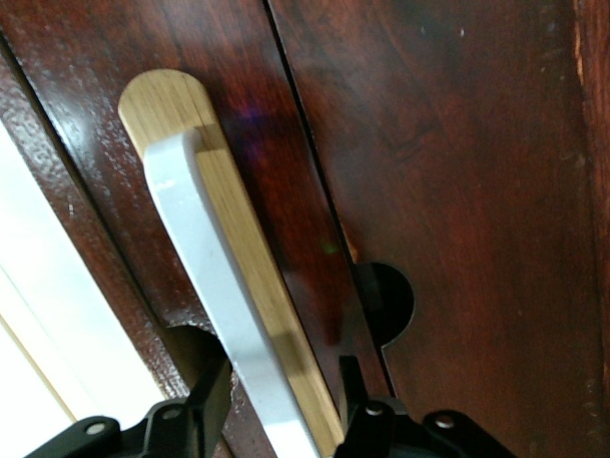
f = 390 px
- distance between the point at 309,338 and the point at 450,77 (centimeters): 11.6
- the point at 564,366 z-depth (centimeters): 18.2
- the point at 309,338 observed depth (centimeters): 16.6
- the point at 450,77 depth value (centimeters): 13.8
- depth to the point at 191,299 (centimeters): 15.6
